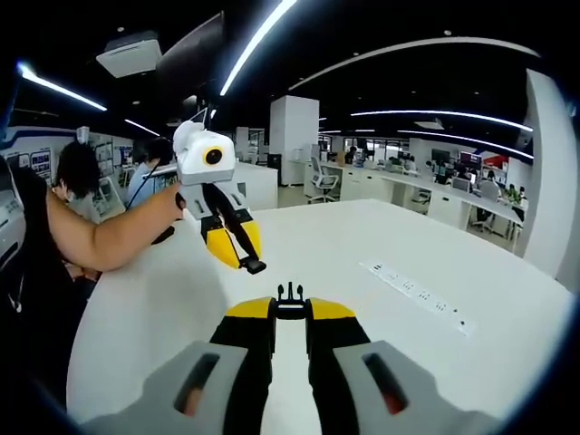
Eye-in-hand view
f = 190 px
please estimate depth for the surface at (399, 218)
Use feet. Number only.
2.2
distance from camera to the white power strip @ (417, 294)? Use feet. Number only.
0.9
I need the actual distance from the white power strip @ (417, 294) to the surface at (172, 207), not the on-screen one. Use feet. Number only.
1.5
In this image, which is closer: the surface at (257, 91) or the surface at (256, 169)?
surface at (256, 169)
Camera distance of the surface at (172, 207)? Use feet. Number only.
0.8
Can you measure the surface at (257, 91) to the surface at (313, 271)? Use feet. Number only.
16.5
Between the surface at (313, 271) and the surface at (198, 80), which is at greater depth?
surface at (198, 80)
